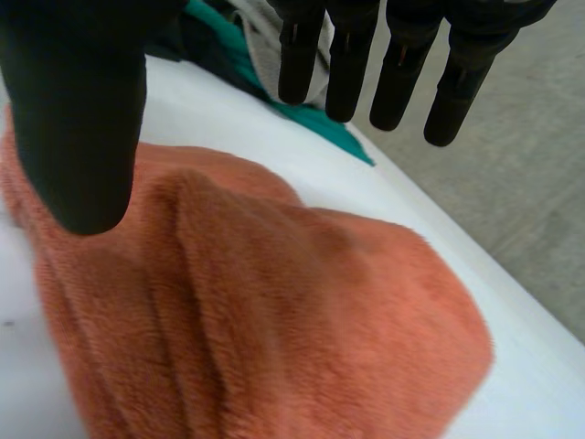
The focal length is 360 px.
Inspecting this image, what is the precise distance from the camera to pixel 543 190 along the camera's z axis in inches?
23.08

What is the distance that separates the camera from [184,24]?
463mm

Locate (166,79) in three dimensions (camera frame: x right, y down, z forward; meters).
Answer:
(-0.135, -0.152, 0.397)

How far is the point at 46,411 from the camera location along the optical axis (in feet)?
0.38

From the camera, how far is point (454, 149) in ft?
2.27

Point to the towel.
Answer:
(292, 321)

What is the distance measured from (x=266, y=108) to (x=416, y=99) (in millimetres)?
390

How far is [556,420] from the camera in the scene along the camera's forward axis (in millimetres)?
296

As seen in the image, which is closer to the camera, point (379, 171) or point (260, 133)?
point (260, 133)

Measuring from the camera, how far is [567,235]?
1.836 ft

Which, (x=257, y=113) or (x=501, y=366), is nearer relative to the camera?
(x=501, y=366)

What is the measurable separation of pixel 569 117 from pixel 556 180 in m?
0.10

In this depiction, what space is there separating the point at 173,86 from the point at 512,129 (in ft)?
1.86

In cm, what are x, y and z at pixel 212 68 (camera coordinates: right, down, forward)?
(-10.9, -21.0, 50.8)

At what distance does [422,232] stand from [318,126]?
227mm

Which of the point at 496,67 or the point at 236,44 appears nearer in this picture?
the point at 236,44

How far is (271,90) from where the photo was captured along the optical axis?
511mm

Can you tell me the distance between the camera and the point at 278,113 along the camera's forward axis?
21.06 inches
